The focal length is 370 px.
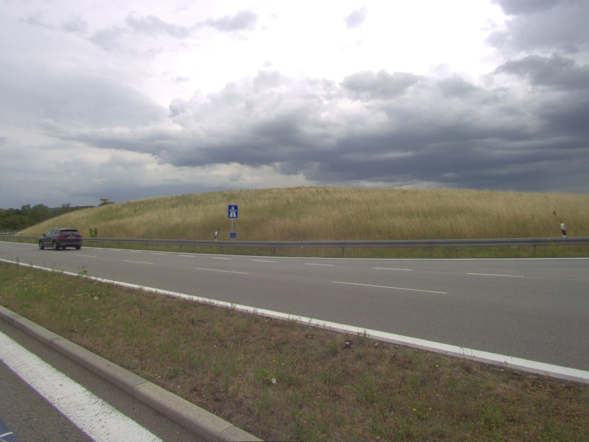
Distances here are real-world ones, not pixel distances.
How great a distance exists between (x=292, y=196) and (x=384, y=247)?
2941 cm

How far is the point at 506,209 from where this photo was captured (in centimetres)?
2547

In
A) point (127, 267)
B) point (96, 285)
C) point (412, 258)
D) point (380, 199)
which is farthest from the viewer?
point (380, 199)

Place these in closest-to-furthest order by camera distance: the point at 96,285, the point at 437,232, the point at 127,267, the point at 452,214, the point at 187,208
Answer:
the point at 96,285, the point at 127,267, the point at 437,232, the point at 452,214, the point at 187,208

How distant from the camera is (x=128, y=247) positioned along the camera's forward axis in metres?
27.2

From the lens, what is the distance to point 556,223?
2153cm

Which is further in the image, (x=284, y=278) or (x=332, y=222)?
(x=332, y=222)

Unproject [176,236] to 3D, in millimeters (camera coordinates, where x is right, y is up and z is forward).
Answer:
(-10570, -1331, 32019)

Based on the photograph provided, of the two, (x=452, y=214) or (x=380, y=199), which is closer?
(x=452, y=214)

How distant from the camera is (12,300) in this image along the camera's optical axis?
6.53 metres

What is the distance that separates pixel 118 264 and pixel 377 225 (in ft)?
51.9

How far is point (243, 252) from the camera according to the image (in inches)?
846

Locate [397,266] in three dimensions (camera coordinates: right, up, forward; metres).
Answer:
(3.65, -1.59, 13.44)

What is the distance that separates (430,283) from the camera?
921cm

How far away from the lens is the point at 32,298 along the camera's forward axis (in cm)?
715

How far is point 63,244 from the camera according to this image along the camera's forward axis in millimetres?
24266

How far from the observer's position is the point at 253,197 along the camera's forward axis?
49.1 meters

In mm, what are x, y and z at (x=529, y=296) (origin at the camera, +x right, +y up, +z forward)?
(4514, -1418, 7462)

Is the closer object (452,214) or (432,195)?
(452,214)

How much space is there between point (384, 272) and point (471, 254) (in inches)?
275

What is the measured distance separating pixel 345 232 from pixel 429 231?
5238 mm

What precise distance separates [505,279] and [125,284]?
973 cm

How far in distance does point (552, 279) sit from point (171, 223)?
3309 cm
